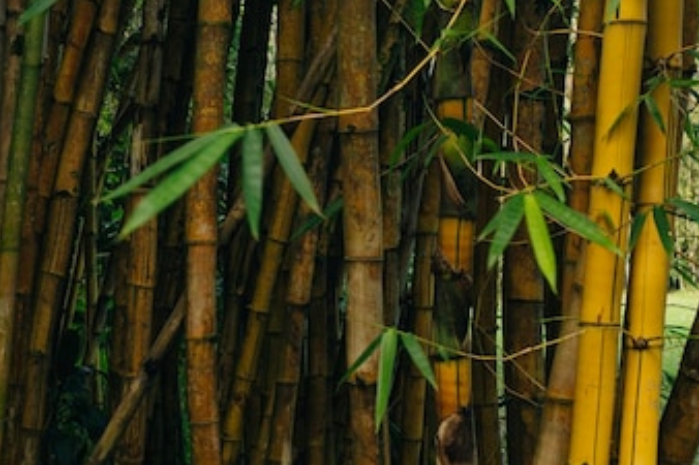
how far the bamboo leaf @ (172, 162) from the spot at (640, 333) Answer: Roughly 1.12 m
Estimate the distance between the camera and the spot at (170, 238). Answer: Roughly 4.66 m
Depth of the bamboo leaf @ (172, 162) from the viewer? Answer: Roughly 2.64 m
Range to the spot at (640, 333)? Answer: Roughly 3.26 m
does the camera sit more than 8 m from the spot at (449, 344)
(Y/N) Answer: N
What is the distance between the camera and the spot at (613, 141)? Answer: Roughly 3.23 m
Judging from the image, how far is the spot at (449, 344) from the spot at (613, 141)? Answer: Roughly 0.51 m
